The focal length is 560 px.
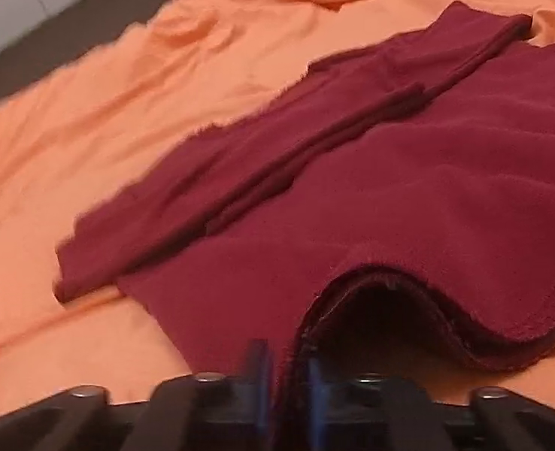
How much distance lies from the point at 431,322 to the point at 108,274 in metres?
0.325

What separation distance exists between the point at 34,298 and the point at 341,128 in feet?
1.041

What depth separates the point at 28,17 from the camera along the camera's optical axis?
1.669 metres

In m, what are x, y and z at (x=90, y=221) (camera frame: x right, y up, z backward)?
(-0.187, 0.004, -0.544)

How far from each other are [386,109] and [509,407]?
0.371 m

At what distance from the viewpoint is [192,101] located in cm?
77.2

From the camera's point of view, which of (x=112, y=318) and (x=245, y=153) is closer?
(x=112, y=318)

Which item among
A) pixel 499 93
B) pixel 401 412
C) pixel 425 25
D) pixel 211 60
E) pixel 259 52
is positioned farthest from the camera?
pixel 211 60

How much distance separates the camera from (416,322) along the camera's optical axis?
0.157 meters

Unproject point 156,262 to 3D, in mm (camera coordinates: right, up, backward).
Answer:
(-90, -28, -415)

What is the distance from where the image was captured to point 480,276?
0.563ft

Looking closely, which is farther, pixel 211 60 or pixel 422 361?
pixel 211 60

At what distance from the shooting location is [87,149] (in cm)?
83.2

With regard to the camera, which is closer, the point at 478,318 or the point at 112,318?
the point at 478,318

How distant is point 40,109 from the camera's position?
3.632 feet

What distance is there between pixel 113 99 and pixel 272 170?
2.051ft

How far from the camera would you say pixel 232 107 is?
2.195ft

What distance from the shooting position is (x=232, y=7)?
983 millimetres

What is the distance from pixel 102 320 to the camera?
0.305 m

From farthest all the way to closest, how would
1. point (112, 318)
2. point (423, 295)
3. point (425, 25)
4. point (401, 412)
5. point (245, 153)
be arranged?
point (425, 25), point (245, 153), point (112, 318), point (423, 295), point (401, 412)

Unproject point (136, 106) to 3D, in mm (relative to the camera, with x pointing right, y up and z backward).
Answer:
(-237, 199, -912)

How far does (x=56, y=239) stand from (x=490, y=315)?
0.530 meters

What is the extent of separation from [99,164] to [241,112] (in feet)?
0.695
